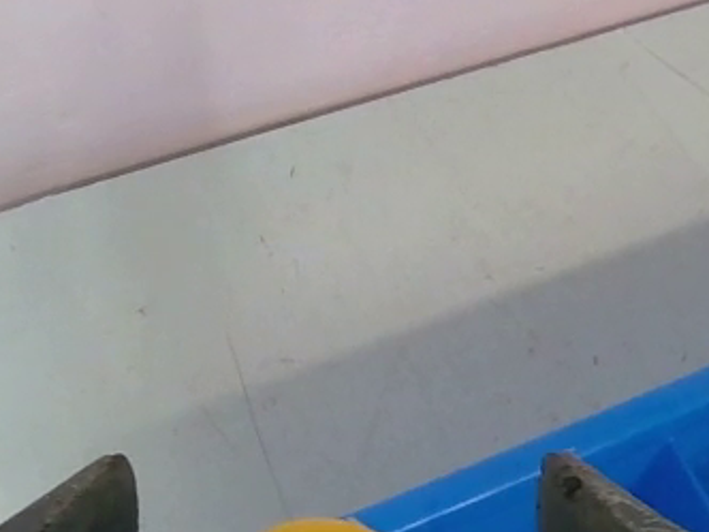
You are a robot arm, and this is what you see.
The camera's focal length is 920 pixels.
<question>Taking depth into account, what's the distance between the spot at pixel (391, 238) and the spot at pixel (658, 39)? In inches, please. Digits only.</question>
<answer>7.0</answer>
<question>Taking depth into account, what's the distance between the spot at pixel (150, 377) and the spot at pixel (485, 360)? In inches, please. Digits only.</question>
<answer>5.2</answer>
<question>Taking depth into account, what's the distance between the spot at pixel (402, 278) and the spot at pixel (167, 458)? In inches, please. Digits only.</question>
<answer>4.8</answer>
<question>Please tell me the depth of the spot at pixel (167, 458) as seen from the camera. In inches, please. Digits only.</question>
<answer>13.4</answer>
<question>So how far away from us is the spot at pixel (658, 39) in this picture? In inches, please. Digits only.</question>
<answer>18.2</answer>
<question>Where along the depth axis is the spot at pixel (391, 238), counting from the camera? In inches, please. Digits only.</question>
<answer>15.6</answer>
